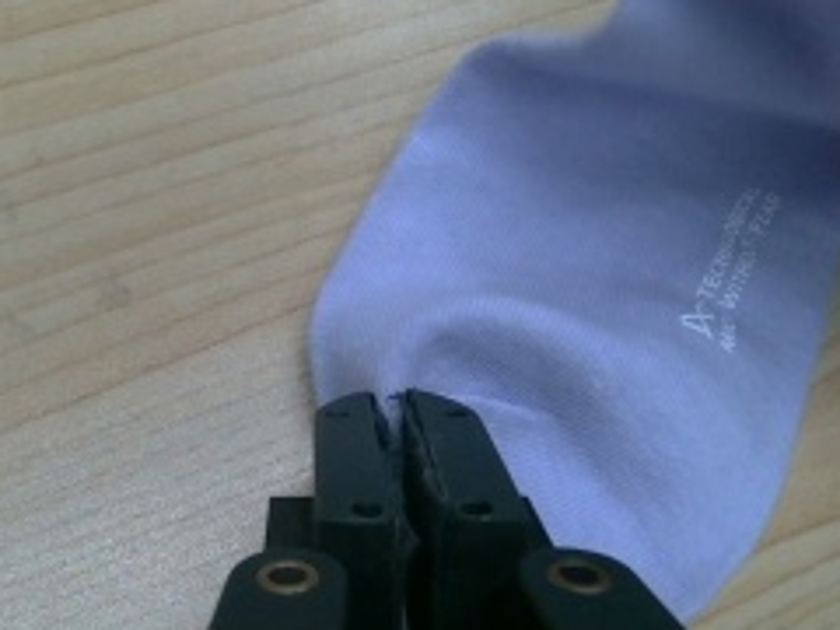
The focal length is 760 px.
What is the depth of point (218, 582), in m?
0.112
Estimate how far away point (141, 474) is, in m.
0.117
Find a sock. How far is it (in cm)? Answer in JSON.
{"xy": [582, 278], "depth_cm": 11.8}
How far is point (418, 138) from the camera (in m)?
0.132
